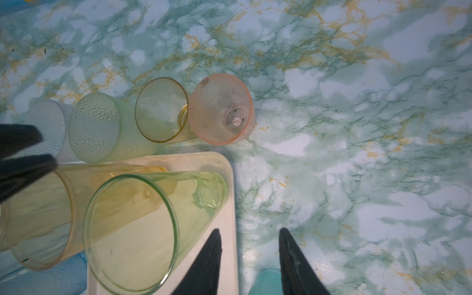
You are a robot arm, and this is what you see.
Say whether the tray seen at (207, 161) is left of the gripper. Write 1 for yes and 0 for no.
1
Tell me how much farther the gripper must advance to line up with the tray. I need it in centimeters.
16.0
